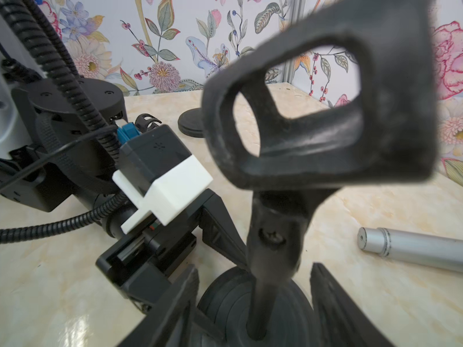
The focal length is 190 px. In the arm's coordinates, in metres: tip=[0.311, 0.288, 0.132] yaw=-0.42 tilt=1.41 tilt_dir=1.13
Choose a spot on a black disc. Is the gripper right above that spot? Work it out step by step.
Black disc: at (224, 300)
Where the gripper would land: (255, 277)
Error right in the picture: about -0.019 m
Error up in the picture: about 0.025 m (measured in the arm's xy plane; from this camera angle, the point appears below the landing spot)
Picture right, in the arm's axes = (cos(yaw), sin(yaw)) = (cos(-0.42), sin(-0.42)) = (0.913, -0.408)
Picture up, in the arm's axes = (-sin(yaw), cos(yaw)) = (0.408, 0.913)
Move = error right * picture right + error up * picture up = -0.019 * (0.913, -0.408) + 0.025 * (0.408, 0.913) = (-0.007, 0.031) m
New position = tip + move = (0.311, 0.288) + (-0.007, 0.031) = (0.304, 0.319) m
Length of the move = sqrt((-0.007)^2 + 0.031^2) = 0.032 m
Lined up (within 0.02 m)? 0.032 >= 0.02, so no
